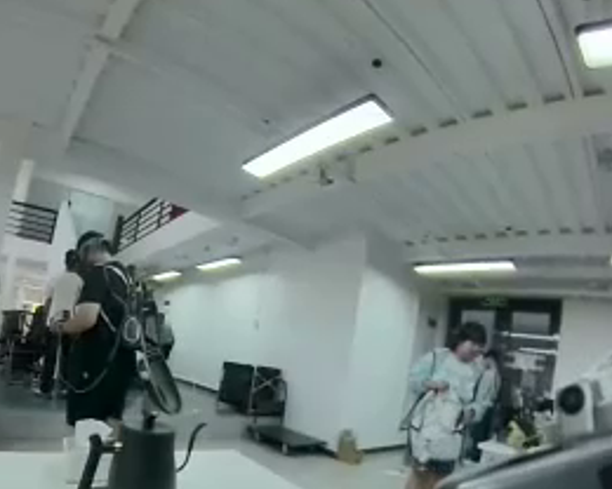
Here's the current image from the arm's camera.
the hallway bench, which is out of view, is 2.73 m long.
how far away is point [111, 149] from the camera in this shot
11.0 ft from the camera.
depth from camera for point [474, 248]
13.8 ft from the camera.
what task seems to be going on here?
it's not clear, but people are standing around an indoor space, one wearing gear on their back and another looking down at something in their hands.
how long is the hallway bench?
the hallway bench is 2.73 m long.
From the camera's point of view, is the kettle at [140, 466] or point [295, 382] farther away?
It's point [295, 382].
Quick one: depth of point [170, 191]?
Around 12.3 ft.
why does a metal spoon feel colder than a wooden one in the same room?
metal conducts heat away from your hand faster than wood does, so it feels colder even at the same temperature.
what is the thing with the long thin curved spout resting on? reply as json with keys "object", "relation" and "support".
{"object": "black kettle", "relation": "on", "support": "white table"}
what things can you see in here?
there's a black gooseneck kettle, a white table, a few people, a flat cart, ceiling lights, black railings and a glass door.
